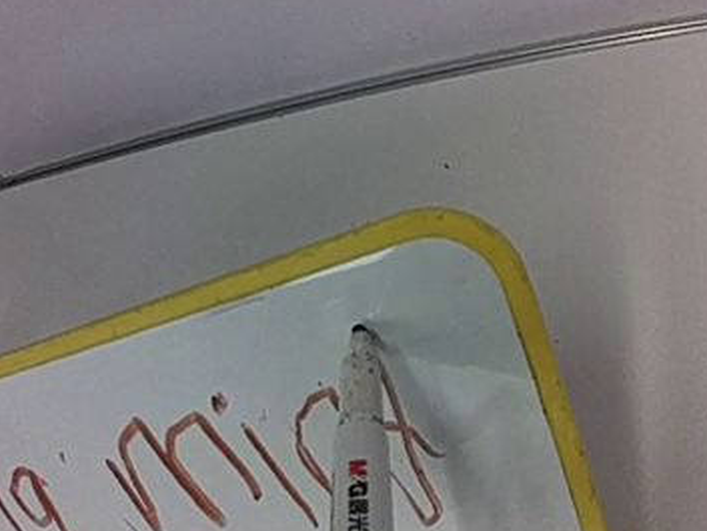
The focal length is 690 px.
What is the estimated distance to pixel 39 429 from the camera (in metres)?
0.182

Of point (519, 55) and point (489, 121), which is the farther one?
point (519, 55)

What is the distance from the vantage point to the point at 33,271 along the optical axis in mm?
623

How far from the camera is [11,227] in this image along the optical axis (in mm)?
712

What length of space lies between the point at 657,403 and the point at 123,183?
1.752 feet

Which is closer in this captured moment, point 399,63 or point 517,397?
point 517,397

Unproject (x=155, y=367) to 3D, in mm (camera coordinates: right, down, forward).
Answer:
(-49, 25, 166)

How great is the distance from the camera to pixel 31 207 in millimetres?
721

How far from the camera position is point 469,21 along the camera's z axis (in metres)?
0.540

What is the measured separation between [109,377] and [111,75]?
0.586 metres

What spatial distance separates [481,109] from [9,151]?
0.633 metres

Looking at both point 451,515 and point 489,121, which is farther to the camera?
point 489,121

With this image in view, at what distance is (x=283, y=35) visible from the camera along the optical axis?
59.1 cm

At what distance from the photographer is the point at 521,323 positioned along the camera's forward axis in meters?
0.142

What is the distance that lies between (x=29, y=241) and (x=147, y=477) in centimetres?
57.3

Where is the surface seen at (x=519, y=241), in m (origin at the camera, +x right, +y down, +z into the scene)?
(0.096, -0.014, 0.390)

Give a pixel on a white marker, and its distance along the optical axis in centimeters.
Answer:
[359, 473], 11.2 centimeters

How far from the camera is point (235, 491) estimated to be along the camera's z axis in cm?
17.1
